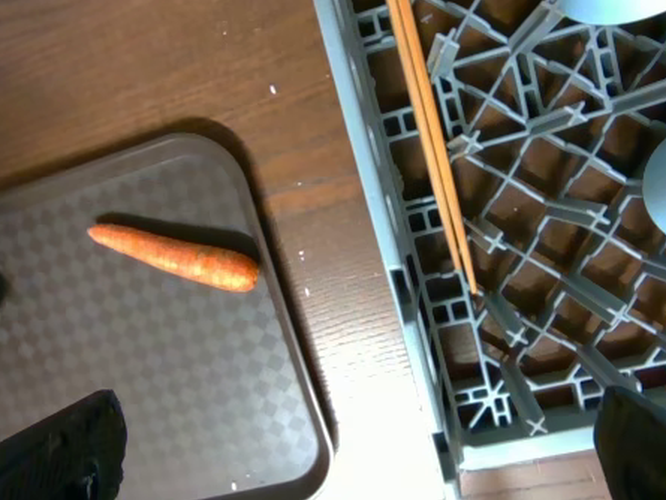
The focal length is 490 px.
Q1. How far laterally do the gripper fingers have to travel to be aligned with the carrot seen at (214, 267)?
A1. It's 98 millimetres to the left.

Q2. distance from camera to the carrot?
A2. The depth is 348 millimetres.

